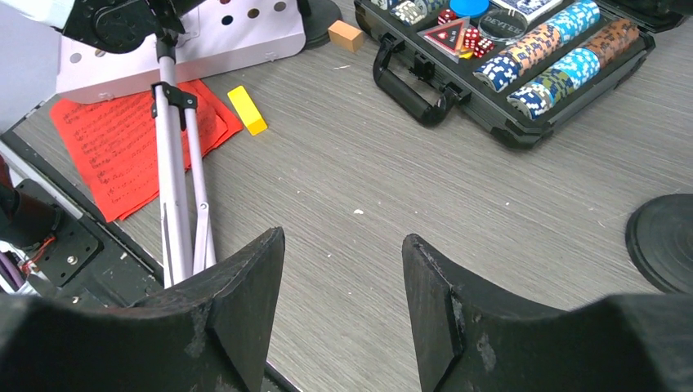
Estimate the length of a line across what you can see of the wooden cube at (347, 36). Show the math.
Physical size: about 5.8 cm
Edge pixels: (329, 27), (363, 44)
Size in pixels = sqrt((363 - 329)^2 + (44 - 27)^2) = 38 px
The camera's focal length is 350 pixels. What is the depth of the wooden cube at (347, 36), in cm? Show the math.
Depth = focal length * physical size / size in pixels = 350 * 5.8 / 38 = 53.4 cm
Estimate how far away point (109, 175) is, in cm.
50.7
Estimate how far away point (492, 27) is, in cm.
43.8
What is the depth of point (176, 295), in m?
0.078
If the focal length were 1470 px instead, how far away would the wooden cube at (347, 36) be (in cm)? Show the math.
Depth = focal length * physical size / size in pixels = 1470 * 5.8 / 38 = 224.4 cm
